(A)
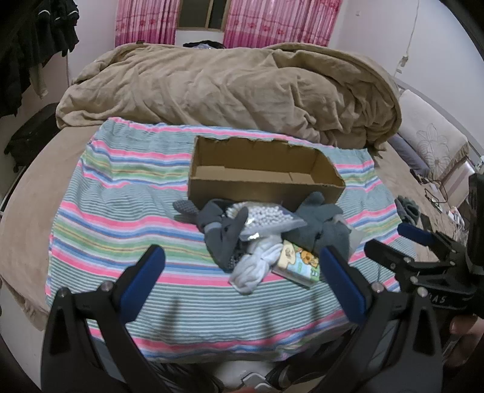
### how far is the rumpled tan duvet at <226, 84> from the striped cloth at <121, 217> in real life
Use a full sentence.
distance from the striped cloth at <121, 217> to the rumpled tan duvet at <226, 84> is roughly 41.1cm

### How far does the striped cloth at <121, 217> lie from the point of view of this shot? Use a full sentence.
From the lens, the striped cloth at <121, 217> is about 25.3cm away.

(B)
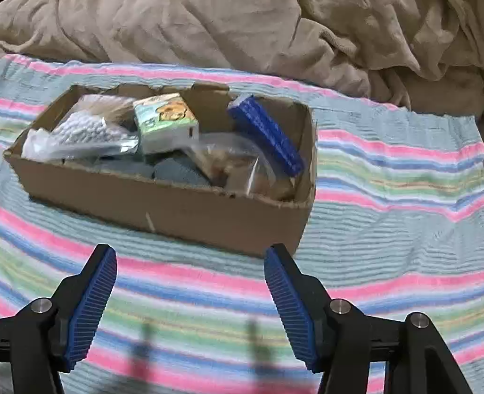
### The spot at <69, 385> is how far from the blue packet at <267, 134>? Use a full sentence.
The 3D distance between the blue packet at <267, 134> and the spot at <69, 385> comes to 23.5cm.

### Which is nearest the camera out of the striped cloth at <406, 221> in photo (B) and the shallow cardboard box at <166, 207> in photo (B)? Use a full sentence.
Looking at the striped cloth at <406, 221> in photo (B) and the shallow cardboard box at <166, 207> in photo (B), the camera sits closer to the shallow cardboard box.

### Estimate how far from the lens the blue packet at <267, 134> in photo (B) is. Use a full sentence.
In camera coordinates, the blue packet at <267, 134> in photo (B) has a depth of 21.5cm.

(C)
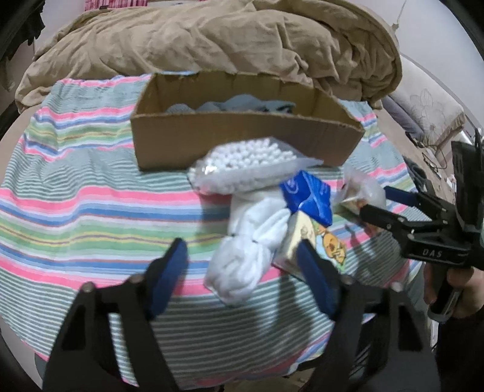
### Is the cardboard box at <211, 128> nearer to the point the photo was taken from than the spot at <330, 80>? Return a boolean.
True

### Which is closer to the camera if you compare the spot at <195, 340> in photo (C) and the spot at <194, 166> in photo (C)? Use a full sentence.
Measured from the camera, the closer of the spot at <195, 340> in photo (C) and the spot at <194, 166> in photo (C) is the spot at <195, 340> in photo (C).

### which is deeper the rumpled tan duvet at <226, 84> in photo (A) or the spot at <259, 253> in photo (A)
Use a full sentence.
Checking the rumpled tan duvet at <226, 84> in photo (A) against the spot at <259, 253> in photo (A), the farther from the camera turns out to be the rumpled tan duvet at <226, 84> in photo (A).

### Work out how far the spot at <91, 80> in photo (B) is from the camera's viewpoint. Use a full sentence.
The spot at <91, 80> in photo (B) lies at roughly 34.6cm from the camera.

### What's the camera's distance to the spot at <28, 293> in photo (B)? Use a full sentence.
Looking through the camera, the spot at <28, 293> in photo (B) is about 17.9cm away.

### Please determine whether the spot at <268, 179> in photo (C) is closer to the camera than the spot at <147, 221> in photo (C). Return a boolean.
True

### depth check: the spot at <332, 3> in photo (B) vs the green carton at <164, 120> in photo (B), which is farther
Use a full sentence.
Comparing how far the spot at <332, 3> in photo (B) and the green carton at <164, 120> in photo (B) are from the camera, the farther is the spot at <332, 3> in photo (B).

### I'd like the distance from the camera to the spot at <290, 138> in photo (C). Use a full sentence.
From where the picture was taken, the spot at <290, 138> in photo (C) is about 17.1cm away.

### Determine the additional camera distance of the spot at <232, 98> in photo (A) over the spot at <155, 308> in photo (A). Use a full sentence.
From the viewpoint, the spot at <232, 98> in photo (A) is farther than the spot at <155, 308> in photo (A) by approximately 26.6cm.

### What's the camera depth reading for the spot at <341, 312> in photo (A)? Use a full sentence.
The spot at <341, 312> in photo (A) appears at a camera distance of 22.2cm.

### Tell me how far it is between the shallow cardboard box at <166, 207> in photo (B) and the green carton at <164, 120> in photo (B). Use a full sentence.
distance from the shallow cardboard box at <166, 207> in photo (B) to the green carton at <164, 120> in photo (B) is roughly 7.0cm

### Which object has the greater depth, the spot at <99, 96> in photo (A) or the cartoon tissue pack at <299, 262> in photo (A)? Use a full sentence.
Of the pair the spot at <99, 96> in photo (A) and the cartoon tissue pack at <299, 262> in photo (A), the one farther out is the spot at <99, 96> in photo (A).

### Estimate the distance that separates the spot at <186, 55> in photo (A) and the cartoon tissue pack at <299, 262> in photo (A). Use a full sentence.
From the spot at <186, 55> in photo (A) to the cartoon tissue pack at <299, 262> in photo (A) it is 75.1cm.

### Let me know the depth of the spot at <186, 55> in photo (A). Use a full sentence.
The z-distance from the camera to the spot at <186, 55> in photo (A) is 53.5cm.

